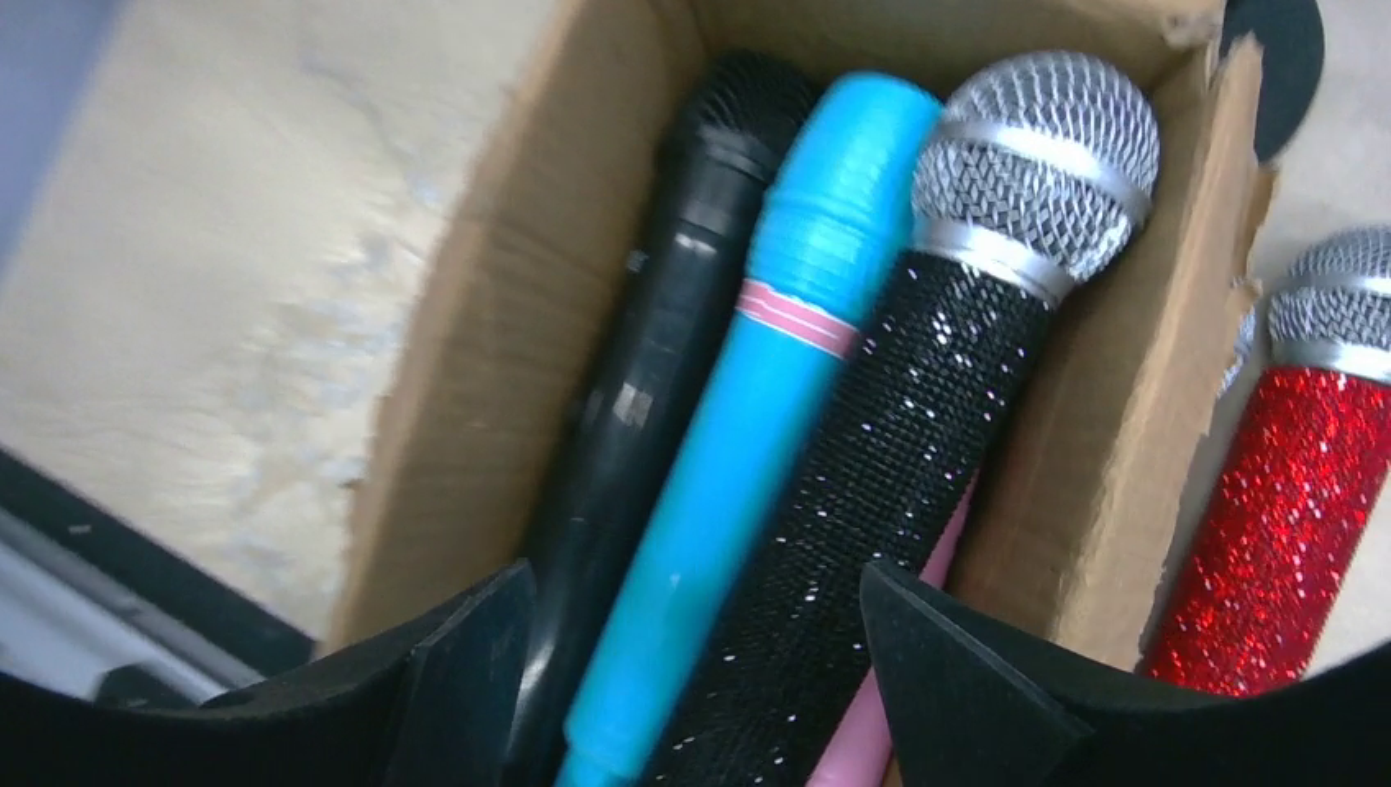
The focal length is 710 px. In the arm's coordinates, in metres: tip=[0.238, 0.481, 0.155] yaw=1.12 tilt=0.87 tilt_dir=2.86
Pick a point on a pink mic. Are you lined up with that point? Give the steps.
Pink mic: pixel (866, 722)
Where the gripper would land if lowered straight down: (731, 557)
Gap right in the image ≈ 0.034 m
Gap up in the image ≈ -0.046 m
Image right, in the arm's axes = (cos(yaw), sin(yaw)) = (cos(1.12), sin(1.12)) = (0.436, 0.900)
Image up, in the arm's axes = (-sin(yaw), cos(yaw)) = (-0.900, 0.436)
Move = gap right × image right + gap up × image up = 0.034 × (0.436, 0.900) + (-0.046) × (-0.900, 0.436) = (0.056, 0.011) m
Goal = tip + move = (0.238, 0.481) + (0.056, 0.011) = (0.294, 0.492) m
Distance to move = √(0.056² + 0.011²) = 0.057 m
Lined up (within 0.02 m)? 0.057 ≥ 0.02, so no
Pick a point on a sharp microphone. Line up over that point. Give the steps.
Sharp microphone: pixel (1040, 154)
Where the gripper would land if lowered straight down: (731, 557)
Gap right in the image ≈ 0.070 m
Gap up in the image ≈ 0.084 m
Image right, in the arm's axes = (cos(yaw), sin(yaw)) = (cos(1.12), sin(1.12)) = (0.436, 0.900)
Image up, in the arm's axes = (-sin(yaw), cos(yaw)) = (-0.900, 0.436)
Move = gap right × image right + gap up × image up = 0.070 × (0.436, 0.900) + 0.084 × (-0.900, 0.436) = (-0.045, 0.100) m
Goal = tip + move = (0.238, 0.481) + (-0.045, 0.100) = (0.193, 0.581) m
Distance to move = √((-0.045)² + 0.100²) = 0.110 m
Already lined up (within 0.02 m)? 0.110 ≥ 0.02, so no
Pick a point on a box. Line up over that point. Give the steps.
Box: pixel (1065, 550)
Where the gripper would land if lowered straight down: (731, 557)
Gap right in the image ≈ 0.074 m
Gap up in the image ≈ 0.006 m
Image right, in the arm's axes = (cos(yaw), sin(yaw)) = (cos(1.12), sin(1.12)) = (0.436, 0.900)
Image up, in the arm's axes = (-sin(yaw), cos(yaw)) = (-0.900, 0.436)
Move = gap right × image right + gap up × image up = 0.074 × (0.436, 0.900) + 0.006 × (-0.900, 0.436) = (0.027, 0.069) m
Goal = tip + move = (0.238, 0.481) + (0.027, 0.069) = (0.265, 0.550) m
Distance to move = √(0.027² + 0.069²) = 0.074 m
Already lined up (within 0.02 m)? 0.074 ≥ 0.02, so no
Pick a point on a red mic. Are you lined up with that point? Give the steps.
Red mic: pixel (1301, 479)
Where the gripper would land if lowered straight down: (731, 557)
Gap right in the image ≈ 0.169 m
Gap up in the image ≈ 0.020 m
Image right, in the arm's axes = (cos(yaw), sin(yaw)) = (cos(1.12), sin(1.12)) = (0.436, 0.900)
Image up, in the arm's axes = (-sin(yaw), cos(yaw)) = (-0.900, 0.436)
Move = gap right × image right + gap up × image up = 0.169 × (0.436, 0.900) + 0.020 × (-0.900, 0.436) = (0.056, 0.161) m
Goal = tip + move = (0.238, 0.481) + (0.056, 0.161) = (0.294, 0.642) m
Distance to move = √(0.056² + 0.161²) = 0.170 m
Lined up (within 0.02 m)? 0.170 ≥ 0.02, so no
